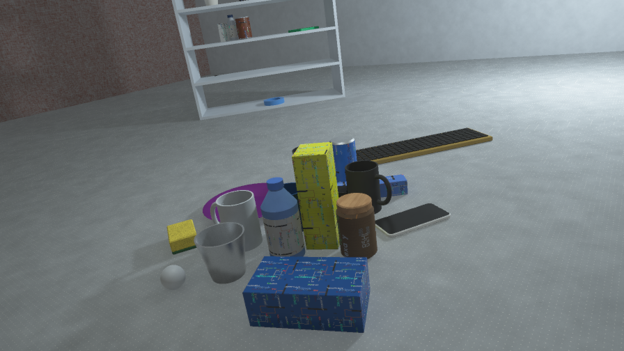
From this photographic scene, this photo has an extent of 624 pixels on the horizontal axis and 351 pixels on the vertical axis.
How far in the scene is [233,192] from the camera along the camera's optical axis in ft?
2.762

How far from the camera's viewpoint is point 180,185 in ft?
4.052

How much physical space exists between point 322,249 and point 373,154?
0.506 m

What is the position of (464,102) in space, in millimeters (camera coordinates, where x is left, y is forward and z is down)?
(-655, 1740, -313)

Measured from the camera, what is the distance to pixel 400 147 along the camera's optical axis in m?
1.240

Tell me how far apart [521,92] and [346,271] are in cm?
153.9

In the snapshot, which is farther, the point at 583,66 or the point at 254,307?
the point at 583,66

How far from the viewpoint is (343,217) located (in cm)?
69.8

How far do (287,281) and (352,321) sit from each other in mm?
107

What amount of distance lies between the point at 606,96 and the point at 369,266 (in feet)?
4.536

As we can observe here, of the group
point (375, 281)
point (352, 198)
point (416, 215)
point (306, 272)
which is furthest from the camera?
point (416, 215)

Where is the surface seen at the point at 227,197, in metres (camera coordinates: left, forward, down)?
(0.176, 0.838, 0.046)

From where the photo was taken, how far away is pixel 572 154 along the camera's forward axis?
1052 millimetres

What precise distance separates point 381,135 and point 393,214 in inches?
24.32

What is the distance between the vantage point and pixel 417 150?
1196 millimetres

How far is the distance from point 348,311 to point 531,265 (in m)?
0.321

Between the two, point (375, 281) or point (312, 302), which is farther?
point (375, 281)

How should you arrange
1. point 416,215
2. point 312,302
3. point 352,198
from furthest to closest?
point 416,215 → point 352,198 → point 312,302

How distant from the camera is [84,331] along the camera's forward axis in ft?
2.114

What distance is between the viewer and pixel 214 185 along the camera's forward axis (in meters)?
1.194

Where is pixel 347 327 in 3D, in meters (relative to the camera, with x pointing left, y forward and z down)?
(-0.050, 0.562, 0.212)

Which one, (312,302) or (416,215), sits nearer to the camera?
(312,302)

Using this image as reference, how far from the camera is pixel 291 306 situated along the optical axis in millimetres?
571
